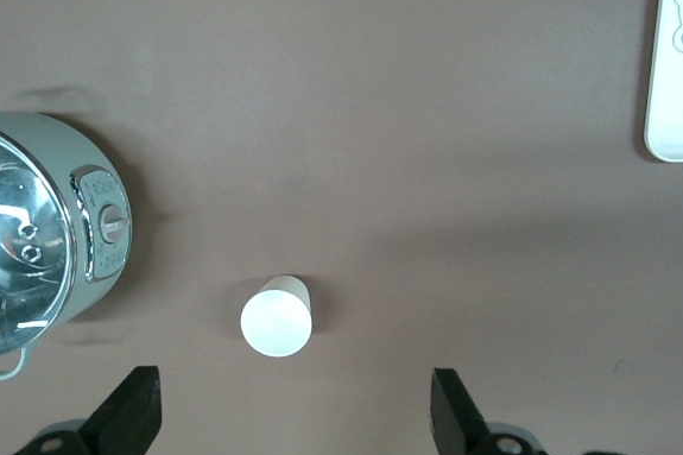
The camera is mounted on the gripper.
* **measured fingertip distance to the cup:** 33 centimeters
